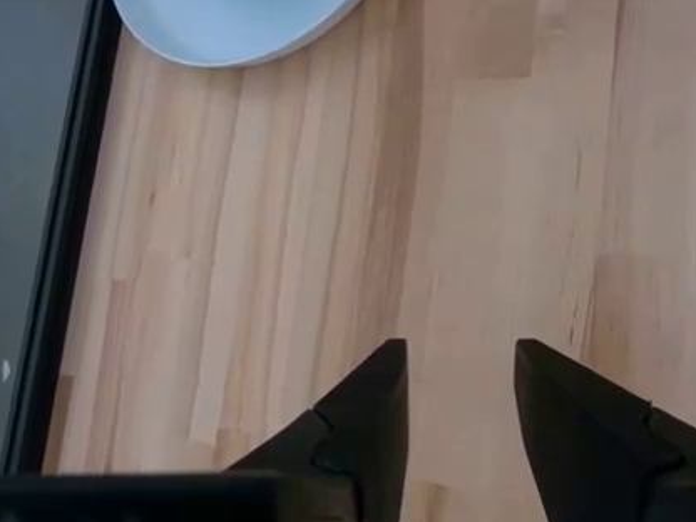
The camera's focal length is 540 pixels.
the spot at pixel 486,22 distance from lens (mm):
334
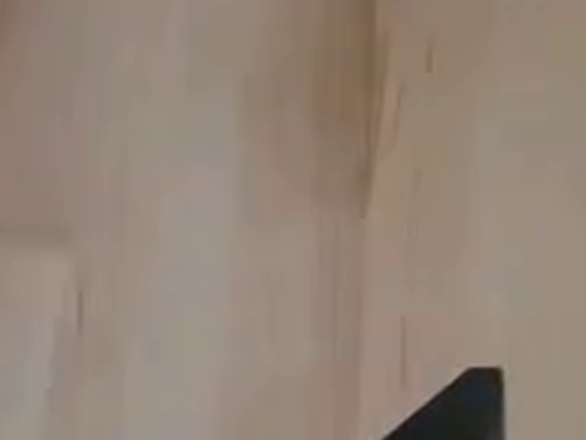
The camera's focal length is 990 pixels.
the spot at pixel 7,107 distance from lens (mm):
363
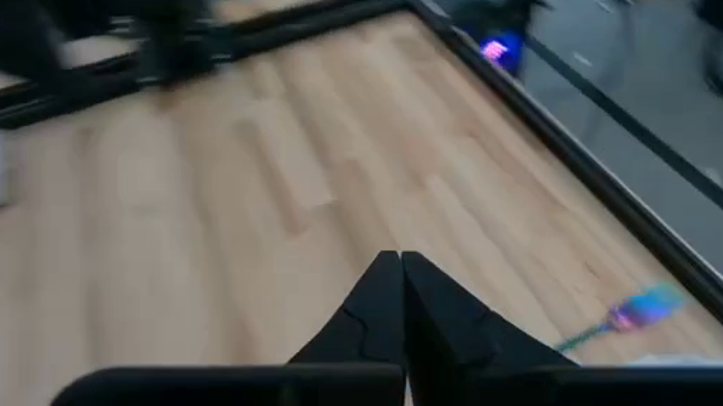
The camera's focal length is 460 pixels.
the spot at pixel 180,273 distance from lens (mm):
470
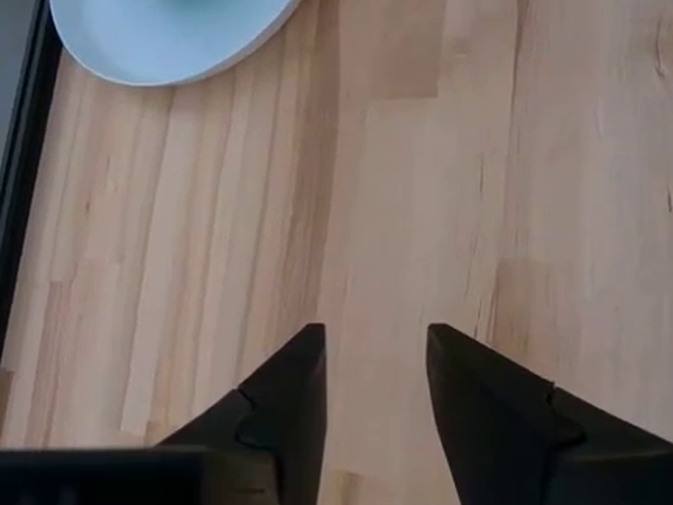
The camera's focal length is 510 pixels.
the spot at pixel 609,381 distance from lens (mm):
272
